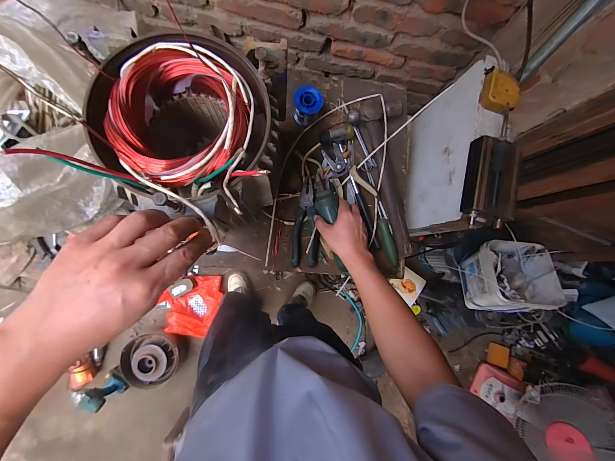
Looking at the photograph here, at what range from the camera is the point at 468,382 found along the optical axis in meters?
1.30

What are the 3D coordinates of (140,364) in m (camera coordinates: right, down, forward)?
(-0.758, 0.607, 1.184)

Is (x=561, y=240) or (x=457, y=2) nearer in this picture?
(x=457, y=2)

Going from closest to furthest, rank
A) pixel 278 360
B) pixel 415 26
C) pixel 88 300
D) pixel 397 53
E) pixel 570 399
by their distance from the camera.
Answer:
pixel 88 300 < pixel 278 360 < pixel 415 26 < pixel 397 53 < pixel 570 399

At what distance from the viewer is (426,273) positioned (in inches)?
50.18

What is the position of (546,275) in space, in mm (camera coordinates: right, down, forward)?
(782, 148, 853)

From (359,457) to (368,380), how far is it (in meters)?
0.25

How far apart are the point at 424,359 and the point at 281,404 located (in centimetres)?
20.8

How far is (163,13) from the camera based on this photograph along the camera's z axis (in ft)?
2.38

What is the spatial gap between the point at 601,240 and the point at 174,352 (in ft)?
5.63

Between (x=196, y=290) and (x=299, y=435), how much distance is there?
1168 mm

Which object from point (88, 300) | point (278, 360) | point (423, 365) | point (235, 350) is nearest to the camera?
point (88, 300)

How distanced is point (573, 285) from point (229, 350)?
58.48 inches

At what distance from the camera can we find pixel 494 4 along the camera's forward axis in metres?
0.60

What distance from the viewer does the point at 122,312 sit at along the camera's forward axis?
0.673 feet

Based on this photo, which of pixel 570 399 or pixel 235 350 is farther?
pixel 570 399

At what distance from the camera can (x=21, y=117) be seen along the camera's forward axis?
1.382ft

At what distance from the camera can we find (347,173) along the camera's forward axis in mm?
576

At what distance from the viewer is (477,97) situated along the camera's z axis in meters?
0.54

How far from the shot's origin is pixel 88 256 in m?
0.20

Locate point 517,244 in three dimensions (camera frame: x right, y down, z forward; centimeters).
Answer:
(72.3, 5.0, 89.9)

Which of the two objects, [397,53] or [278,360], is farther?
[397,53]

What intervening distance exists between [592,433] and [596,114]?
1098 millimetres
